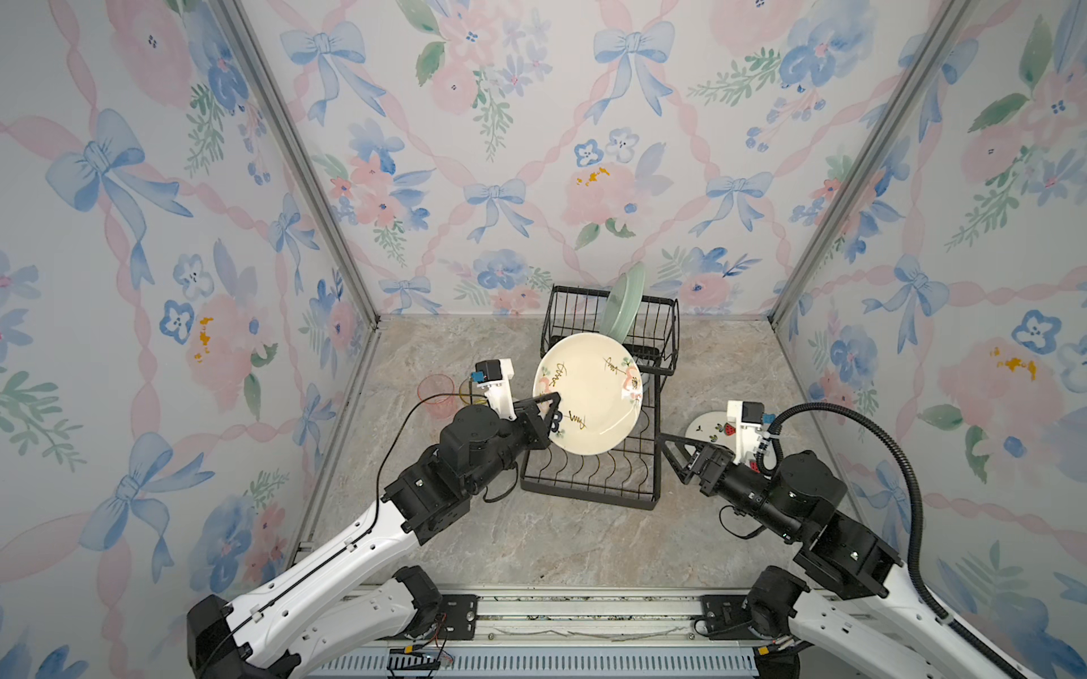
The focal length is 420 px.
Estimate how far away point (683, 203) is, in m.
1.00
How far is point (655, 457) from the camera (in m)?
0.93
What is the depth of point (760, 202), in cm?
99.8
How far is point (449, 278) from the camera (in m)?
1.16
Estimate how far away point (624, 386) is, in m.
0.72
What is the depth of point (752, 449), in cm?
59.4
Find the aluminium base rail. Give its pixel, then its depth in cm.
(660, 634), 73.9 cm
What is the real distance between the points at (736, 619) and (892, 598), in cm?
34.2
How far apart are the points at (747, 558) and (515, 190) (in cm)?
92.0
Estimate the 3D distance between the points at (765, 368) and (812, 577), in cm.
70.1
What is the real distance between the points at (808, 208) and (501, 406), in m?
0.90
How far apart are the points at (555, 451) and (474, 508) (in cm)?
21.2
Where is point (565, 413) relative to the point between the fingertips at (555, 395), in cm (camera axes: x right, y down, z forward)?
1.8, 2.9, 0.2
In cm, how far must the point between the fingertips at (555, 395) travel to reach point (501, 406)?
11.1
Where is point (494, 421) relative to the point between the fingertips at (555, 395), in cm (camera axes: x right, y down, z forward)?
-7.5, 1.6, -17.6
